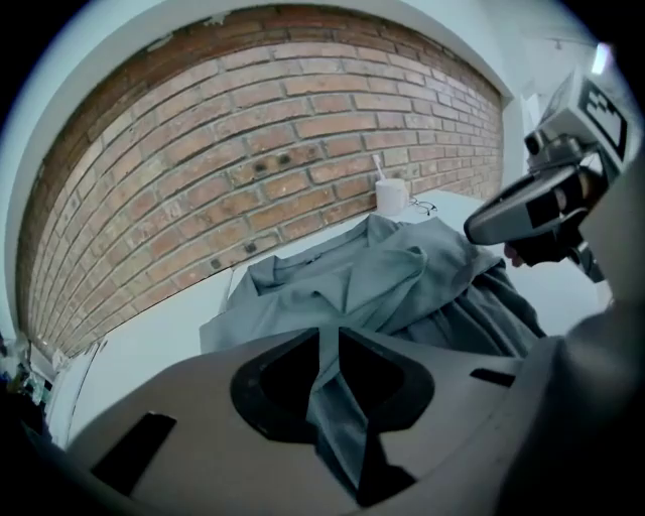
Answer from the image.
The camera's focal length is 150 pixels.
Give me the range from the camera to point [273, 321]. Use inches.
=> about 7.7 in
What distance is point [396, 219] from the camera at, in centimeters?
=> about 39.0 cm
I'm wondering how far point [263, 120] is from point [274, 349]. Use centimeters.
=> about 42.4 cm
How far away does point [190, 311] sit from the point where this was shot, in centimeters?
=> about 27.1 cm
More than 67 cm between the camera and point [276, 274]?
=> nope
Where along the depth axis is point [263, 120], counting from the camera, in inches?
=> about 10.3 in
